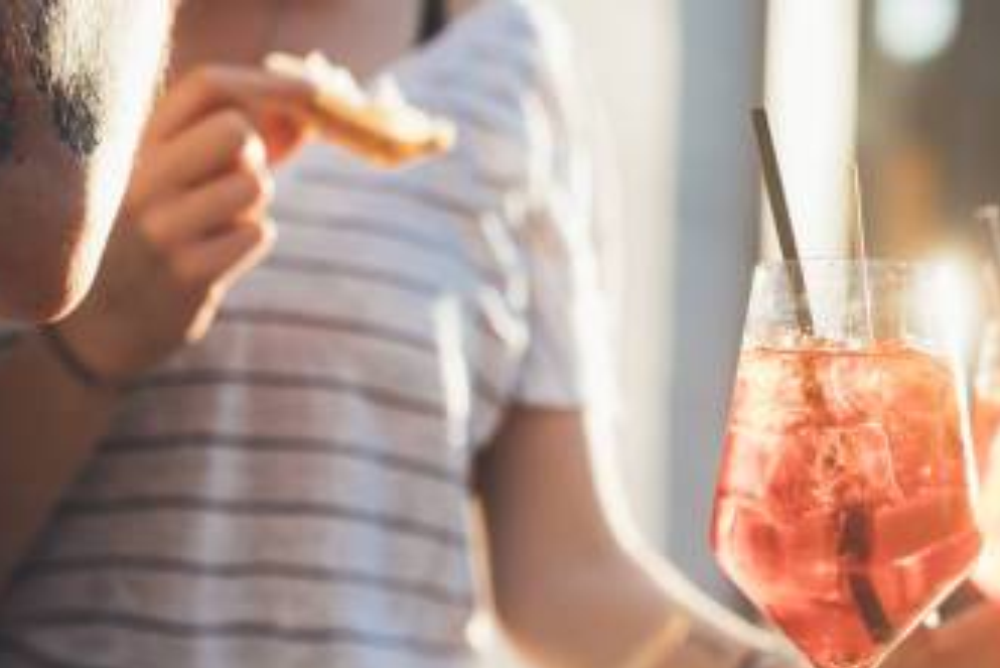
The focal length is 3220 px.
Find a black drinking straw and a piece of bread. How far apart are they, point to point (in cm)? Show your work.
Black drinking straw: pixel (817, 397), depth ~ 104.8 cm
Piece of bread: pixel (367, 113), depth ~ 123.3 cm
Difference in the image plane ~ 20.3 cm
Depth difference = 123.3 - 104.8 = 18.5 cm
Distance = sqrt(difference in the image plane**2 + depth difference**2) = sqrt(20.3**2 + 18.5**2) = 27.5 cm
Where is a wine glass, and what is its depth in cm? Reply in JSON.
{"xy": [850, 479], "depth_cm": 104.0}
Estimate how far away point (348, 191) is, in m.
1.435
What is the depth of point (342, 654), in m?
1.409
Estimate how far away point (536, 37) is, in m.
1.527
